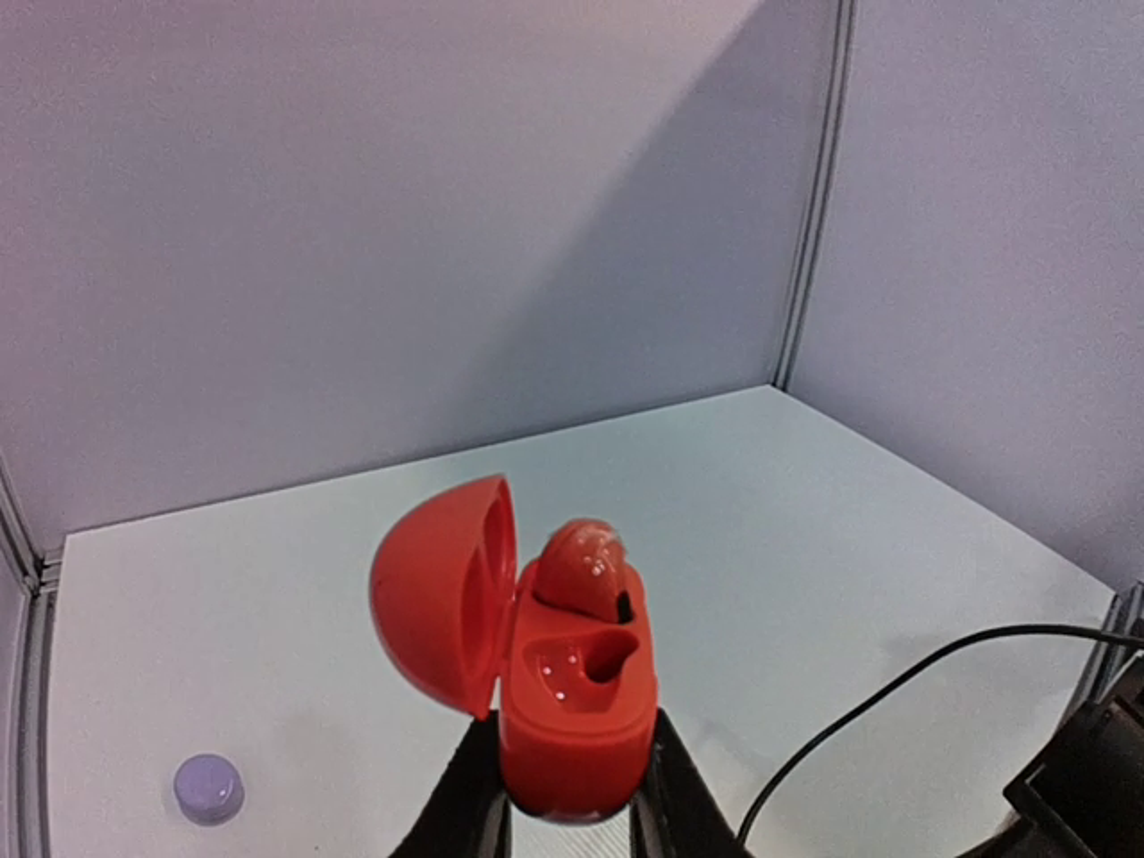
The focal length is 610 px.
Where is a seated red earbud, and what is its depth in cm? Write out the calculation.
Position in the image: (581, 567)
Opposite edges: (538, 560), (626, 575)
Size in the image = √((626 - 538)² + (575 - 560)²) = 89 px
Real size ≈ 1.3 cm
Depth = focal length × real size / size in the image = 610 × 1.3 / 89 = 8.9 cm
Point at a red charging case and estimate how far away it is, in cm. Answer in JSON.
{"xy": [549, 760], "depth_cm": 6.5}
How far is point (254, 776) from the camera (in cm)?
33.7
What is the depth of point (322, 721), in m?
0.391
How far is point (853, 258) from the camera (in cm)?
93.1
